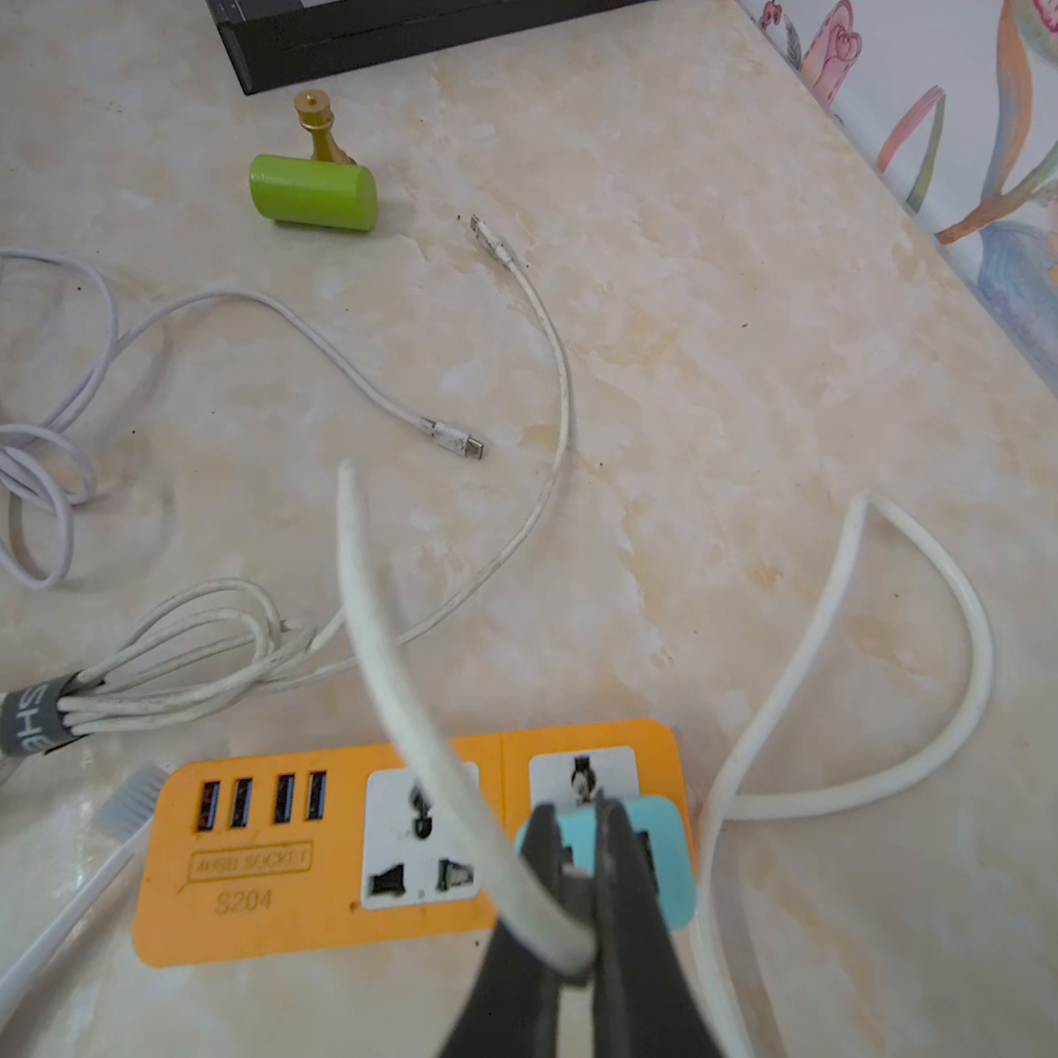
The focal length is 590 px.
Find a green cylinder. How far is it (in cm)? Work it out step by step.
Location: (302, 192)
Edge pixels: (251, 185), (377, 200)
Size in pixels = sqrt((377 - 251)**2 + (200 - 185)**2) = 127 px
True size ~ 6.2 cm
Depth = focal length * true size / size in pixels = 590 * 6.2 / 127 = 28.8 cm
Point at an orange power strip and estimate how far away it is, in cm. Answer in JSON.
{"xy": [302, 853], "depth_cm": 16.8}
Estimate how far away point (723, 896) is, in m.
0.198
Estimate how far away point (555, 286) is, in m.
0.319
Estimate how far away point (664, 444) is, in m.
0.277
